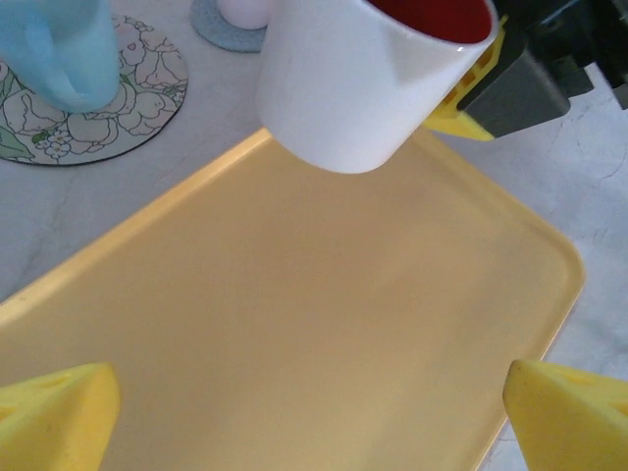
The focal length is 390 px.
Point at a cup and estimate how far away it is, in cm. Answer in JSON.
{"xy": [356, 71], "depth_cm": 13.8}
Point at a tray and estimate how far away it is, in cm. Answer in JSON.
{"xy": [292, 316], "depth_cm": 26.3}
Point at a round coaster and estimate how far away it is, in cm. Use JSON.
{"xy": [42, 134], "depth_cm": 29.7}
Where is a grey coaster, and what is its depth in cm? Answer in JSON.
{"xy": [210, 25], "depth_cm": 37.5}
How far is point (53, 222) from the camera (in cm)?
26.9
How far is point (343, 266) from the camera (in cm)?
28.5
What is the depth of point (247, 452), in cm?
22.3
